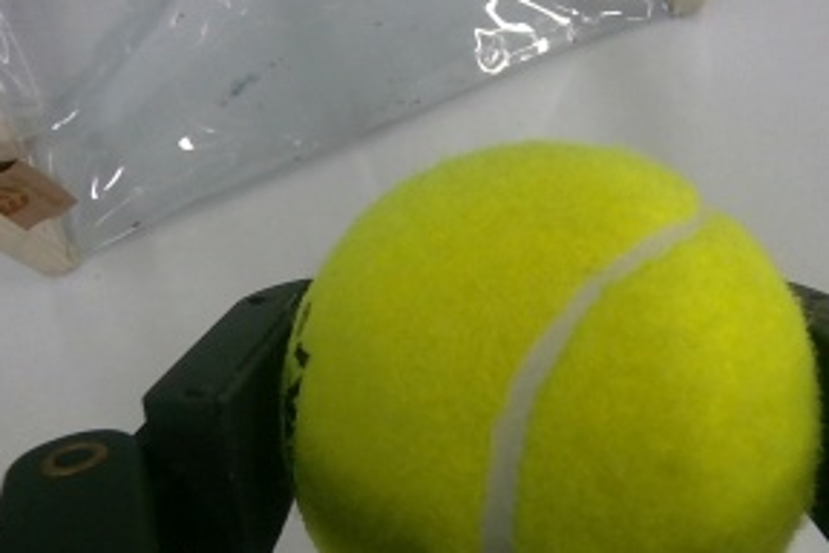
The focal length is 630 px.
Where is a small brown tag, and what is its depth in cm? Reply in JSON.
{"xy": [12, 188], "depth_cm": 18.5}
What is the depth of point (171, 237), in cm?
22.7
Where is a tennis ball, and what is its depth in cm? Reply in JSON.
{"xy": [551, 381], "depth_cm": 6.2}
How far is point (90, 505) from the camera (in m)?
0.062
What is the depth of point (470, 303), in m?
0.064
